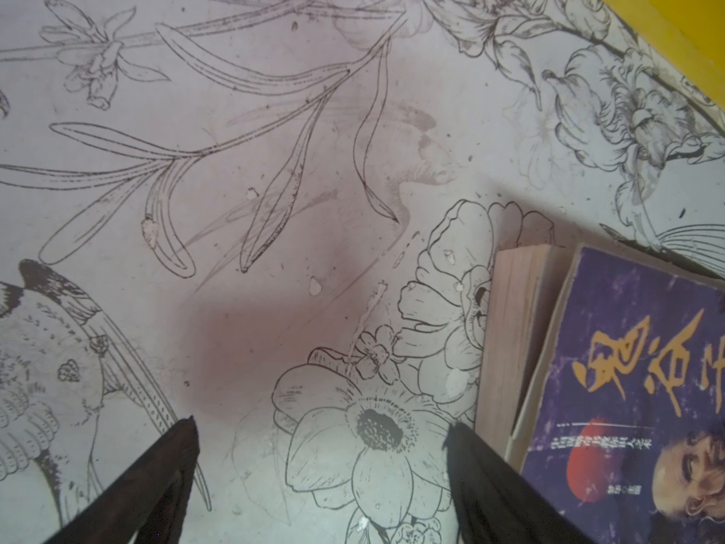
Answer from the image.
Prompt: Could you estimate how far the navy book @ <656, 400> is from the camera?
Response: 17 cm

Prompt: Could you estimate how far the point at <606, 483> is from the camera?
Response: 16 cm

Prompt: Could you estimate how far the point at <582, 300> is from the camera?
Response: 13 cm

